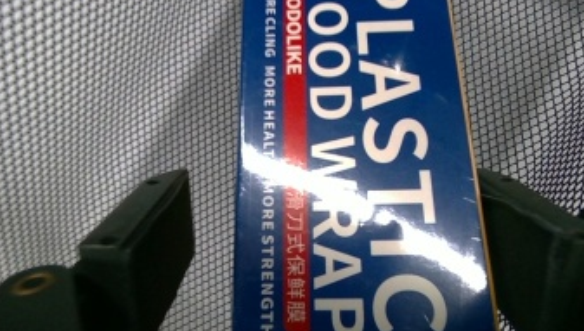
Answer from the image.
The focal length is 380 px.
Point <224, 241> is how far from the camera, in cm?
From the viewpoint of this photo, point <224, 241> is 18.6 centimetres away.
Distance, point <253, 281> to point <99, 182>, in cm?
Point <253, 281> and point <99, 182> sit about 16.0 centimetres from each other.
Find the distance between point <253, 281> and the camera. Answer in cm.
Relative to the camera, point <253, 281> sits at a depth of 7.3 centimetres.
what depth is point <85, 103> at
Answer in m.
The camera is separated from point <85, 103> by 0.205 metres.
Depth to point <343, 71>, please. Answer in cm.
The range from the camera to point <343, 71> is 8.1 centimetres.
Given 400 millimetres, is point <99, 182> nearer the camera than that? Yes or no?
Yes.
